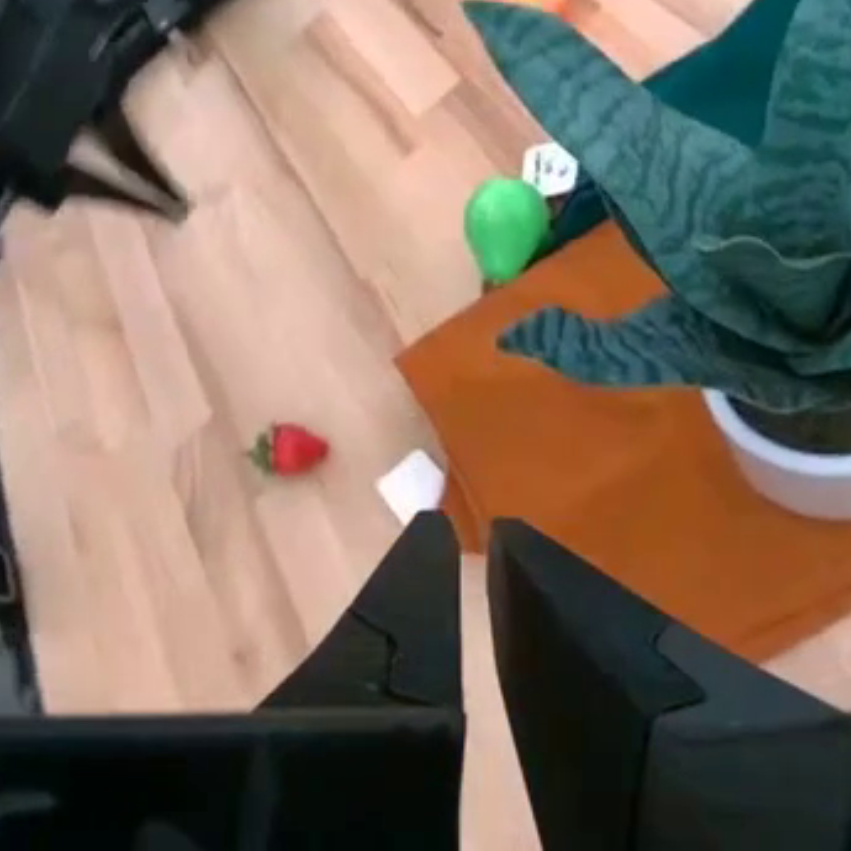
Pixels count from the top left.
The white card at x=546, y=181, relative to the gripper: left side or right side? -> I'd say right.
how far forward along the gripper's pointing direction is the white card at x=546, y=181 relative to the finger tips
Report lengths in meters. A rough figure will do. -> Around 0.41 m forward.
